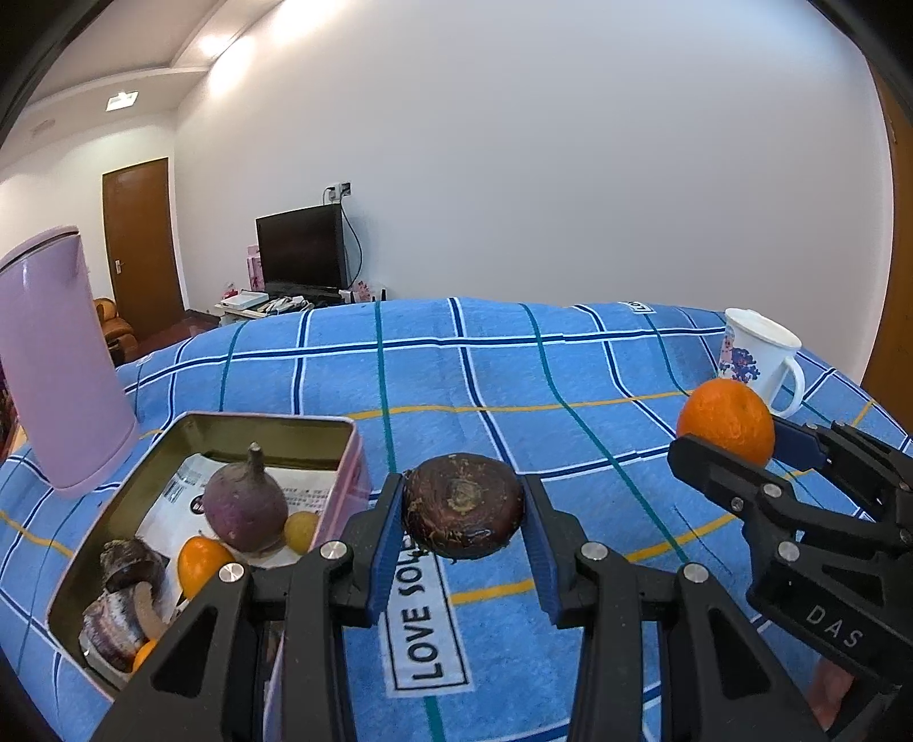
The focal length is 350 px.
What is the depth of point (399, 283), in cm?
161.7
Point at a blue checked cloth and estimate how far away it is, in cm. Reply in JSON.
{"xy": [572, 395], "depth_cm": 31.8}
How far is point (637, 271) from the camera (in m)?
1.088
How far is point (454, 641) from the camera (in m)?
0.129
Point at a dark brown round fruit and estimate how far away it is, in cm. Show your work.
Location: (461, 500)
Edge pixels: (403, 506), (522, 506)
Size in the image = 522 − 403 = 119 px
True size ≈ 3.7 cm
Depth = focal length × true size / size in the image = 350 × 3.7 / 119 = 10.9 cm
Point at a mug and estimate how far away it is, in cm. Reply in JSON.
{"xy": [759, 349], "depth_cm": 24.6}
